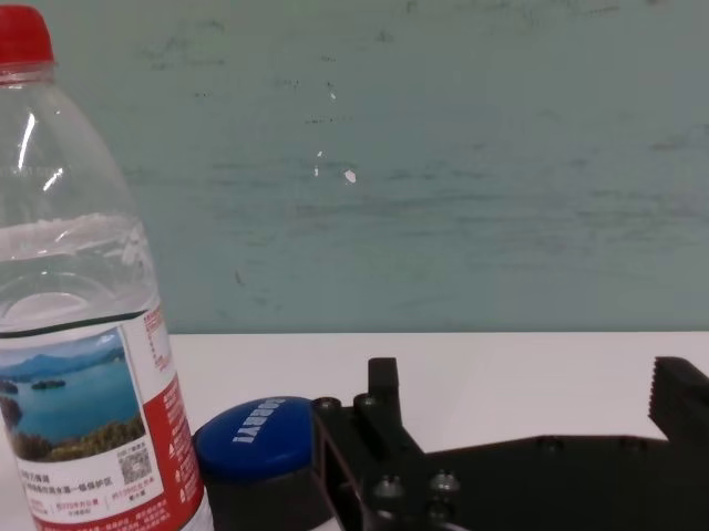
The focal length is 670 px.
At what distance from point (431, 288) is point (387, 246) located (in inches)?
1.81

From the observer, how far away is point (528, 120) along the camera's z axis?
0.45 meters

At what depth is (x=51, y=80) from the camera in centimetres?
23.2

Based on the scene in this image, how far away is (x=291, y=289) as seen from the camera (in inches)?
21.17

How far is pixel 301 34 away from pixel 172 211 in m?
0.18

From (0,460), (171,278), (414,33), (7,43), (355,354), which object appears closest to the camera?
(7,43)

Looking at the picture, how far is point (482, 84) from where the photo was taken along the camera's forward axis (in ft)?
1.46

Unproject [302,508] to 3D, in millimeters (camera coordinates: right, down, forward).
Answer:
(-27, 102, 296)

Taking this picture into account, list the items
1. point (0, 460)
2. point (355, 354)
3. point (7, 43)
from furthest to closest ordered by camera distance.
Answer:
point (355, 354) → point (0, 460) → point (7, 43)

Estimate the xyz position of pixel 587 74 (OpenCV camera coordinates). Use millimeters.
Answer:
(141, -126, 426)

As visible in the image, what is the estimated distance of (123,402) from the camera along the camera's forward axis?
0.23 metres

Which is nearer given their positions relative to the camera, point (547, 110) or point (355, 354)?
point (547, 110)

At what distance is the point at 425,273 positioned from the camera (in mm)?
501

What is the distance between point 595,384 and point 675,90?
18.8cm

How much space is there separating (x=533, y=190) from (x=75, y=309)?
1.069 ft

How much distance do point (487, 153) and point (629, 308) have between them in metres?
0.15

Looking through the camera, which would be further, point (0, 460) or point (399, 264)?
point (399, 264)

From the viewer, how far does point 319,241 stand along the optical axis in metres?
0.52

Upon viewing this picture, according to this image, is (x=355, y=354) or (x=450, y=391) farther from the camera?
(x=355, y=354)

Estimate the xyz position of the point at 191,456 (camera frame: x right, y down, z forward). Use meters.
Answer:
(-0.068, 0.071, 0.264)

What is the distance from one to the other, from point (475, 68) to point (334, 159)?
4.68 inches

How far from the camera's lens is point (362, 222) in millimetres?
502

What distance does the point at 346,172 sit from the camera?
0.49 metres
